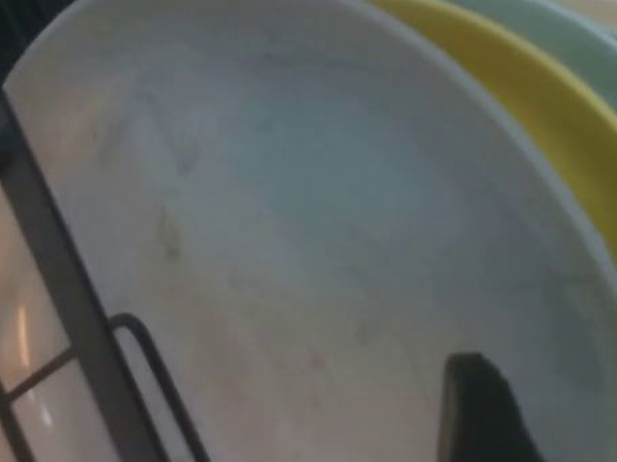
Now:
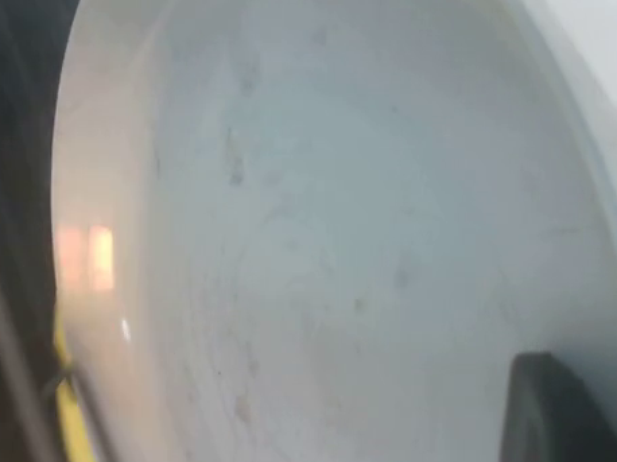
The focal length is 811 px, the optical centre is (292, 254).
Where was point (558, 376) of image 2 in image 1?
on the gripper
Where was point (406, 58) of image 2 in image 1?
out of view
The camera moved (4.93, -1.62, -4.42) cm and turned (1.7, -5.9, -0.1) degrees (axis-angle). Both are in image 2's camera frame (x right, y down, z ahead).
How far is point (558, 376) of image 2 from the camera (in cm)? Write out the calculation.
Same point in image 1: it moves with the camera, so can't triangulate
Depth ≈ 10.4 cm
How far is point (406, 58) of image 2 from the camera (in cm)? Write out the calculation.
Same point in image 1: out of view, so can't triangulate
Depth ≈ 13.2 cm
